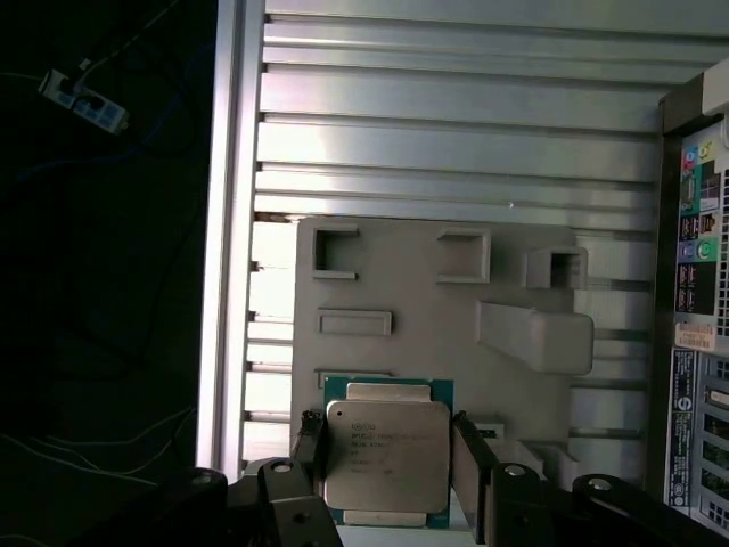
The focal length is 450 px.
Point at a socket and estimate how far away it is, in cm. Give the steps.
Position in the image: (107, 116)
Edge pixels: (44, 80), (125, 125)
Span in the image = sqrt((125 - 44)^2 + (125 - 80)^2) = 93 px
Real span ≈ 25.0 cm
Distance from the camera = focal length * real span / span in the image = 450 * 25.0 / 93 = 121.0 cm
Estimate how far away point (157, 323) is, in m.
1.196
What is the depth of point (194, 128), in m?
1.201
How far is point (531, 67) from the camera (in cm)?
35.5
